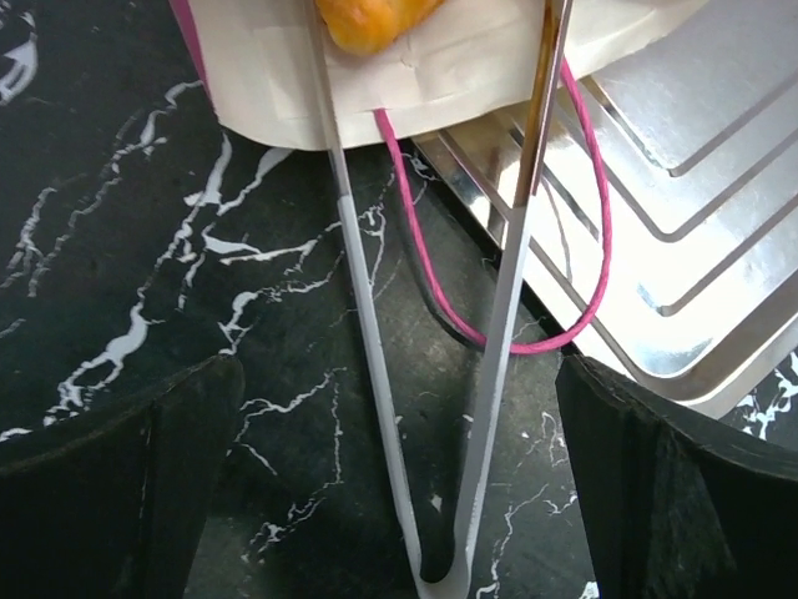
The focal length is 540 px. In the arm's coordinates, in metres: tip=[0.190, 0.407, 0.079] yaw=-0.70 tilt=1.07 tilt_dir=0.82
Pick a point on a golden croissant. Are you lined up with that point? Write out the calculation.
Golden croissant: at (367, 24)
Where the gripper would land if lowered vertically: (389, 379)
Gap right in the picture ~ -0.010 m
Gap up in the picture ~ 0.110 m
Picture right, in the arm's axes = (cos(yaw), sin(yaw)) = (cos(-0.70), sin(-0.70)) = (0.765, -0.644)
Picture up, in the arm's axes = (-sin(yaw), cos(yaw)) = (0.644, 0.765)
Move = gap right * picture right + gap up * picture up = -0.010 * (0.765, -0.644) + 0.110 * (0.644, 0.765) = (0.063, 0.091) m
New position = tip + move = (0.190, 0.407) + (0.063, 0.091) = (0.253, 0.498) m
Length of the move = sqrt(0.063**2 + 0.091**2) = 0.111 m
Lined up (within 0.02 m)? 0.111 >= 0.02, so no
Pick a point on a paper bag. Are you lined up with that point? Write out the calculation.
Paper bag: at (451, 74)
Where the gripper would land if lowered vertically: (389, 379)
Gap right in the picture ~ 0.023 m
Gap up in the picture ~ 0.119 m
Picture right, in the arm's axes = (cos(yaw), sin(yaw)) = (cos(-0.70), sin(-0.70)) = (0.765, -0.644)
Picture up, in the arm's axes = (-sin(yaw), cos(yaw)) = (0.644, 0.765)
Move = gap right * picture right + gap up * picture up = 0.023 * (0.765, -0.644) + 0.119 * (0.644, 0.765) = (0.094, 0.076) m
New position = tip + move = (0.190, 0.407) + (0.094, 0.076) = (0.284, 0.483) m
Length of the move = sqrt(0.094**2 + 0.076**2) = 0.121 m
Lined up (within 0.02 m)? 0.121 >= 0.02, so no
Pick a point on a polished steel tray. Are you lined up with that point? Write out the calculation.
Polished steel tray: at (774, 119)
Where the gripper would land if lowered vertically: (389, 379)
Gap right in the picture ~ 0.179 m
Gap up in the picture ~ 0.121 m
Picture right, in the arm's axes = (cos(yaw), sin(yaw)) = (cos(-0.70), sin(-0.70)) = (0.765, -0.644)
Picture up, in the arm's axes = (-sin(yaw), cos(yaw)) = (0.644, 0.765)
Move = gap right * picture right + gap up * picture up = 0.179 * (0.765, -0.644) + 0.121 * (0.644, 0.765) = (0.215, -0.023) m
New position = tip + move = (0.190, 0.407) + (0.215, -0.023) = (0.405, 0.384) m
Length of the move = sqrt(0.215**2 + (-0.023)**2) = 0.216 m
Lined up (within 0.02 m)? 0.216 >= 0.02, so no
